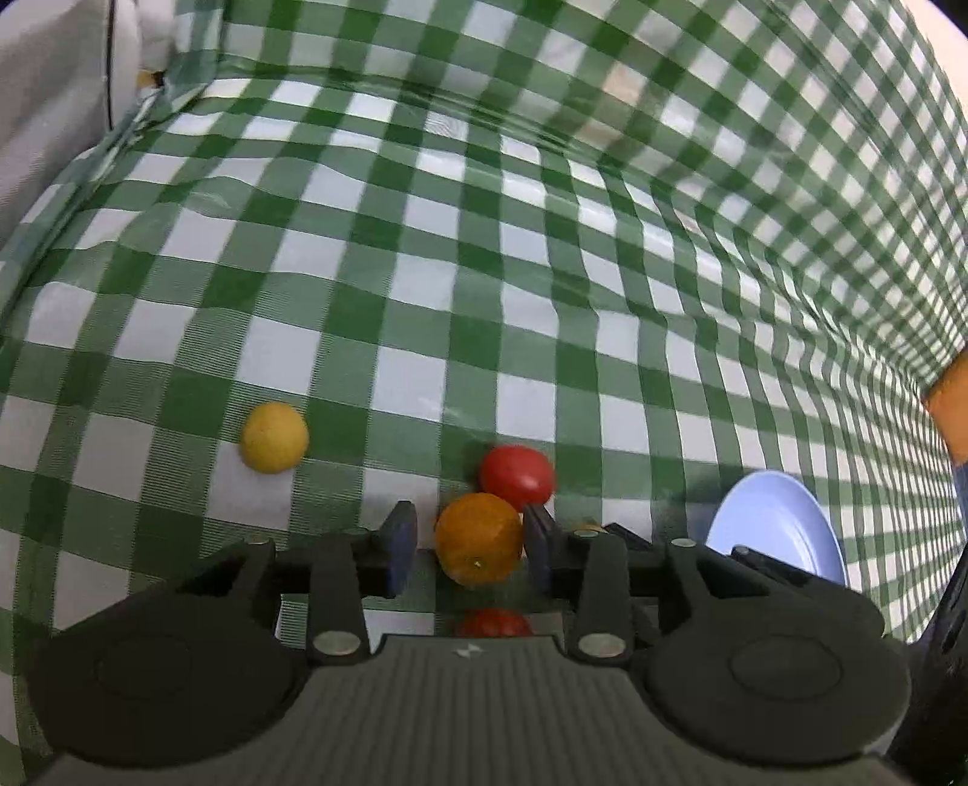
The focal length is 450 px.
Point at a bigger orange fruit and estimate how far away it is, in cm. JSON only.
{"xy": [478, 537], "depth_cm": 15.0}
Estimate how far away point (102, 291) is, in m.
0.155
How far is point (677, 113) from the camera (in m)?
0.310
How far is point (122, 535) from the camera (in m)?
0.127
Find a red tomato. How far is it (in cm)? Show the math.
Position in the image: (518, 477)
Edges: (484, 457), (552, 494)
Apparent size = √((552 - 484)² + (494 - 457)²) = 77 px
Real size ≈ 3.5 cm
Distance from the camera = focal length × real size / apparent size = 450 × 3.5 / 77 = 20.5 cm
